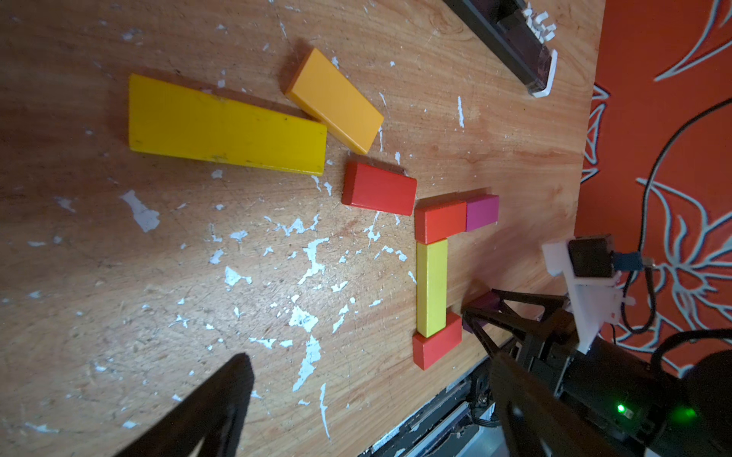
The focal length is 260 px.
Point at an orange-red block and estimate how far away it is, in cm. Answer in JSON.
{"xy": [431, 348], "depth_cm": 25.3}
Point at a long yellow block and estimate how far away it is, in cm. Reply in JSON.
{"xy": [431, 253], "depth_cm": 23.4}
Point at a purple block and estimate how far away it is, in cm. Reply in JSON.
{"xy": [481, 205], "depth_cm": 26.8}
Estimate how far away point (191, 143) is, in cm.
11.9
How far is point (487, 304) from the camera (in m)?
0.31
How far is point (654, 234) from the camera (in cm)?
47.0
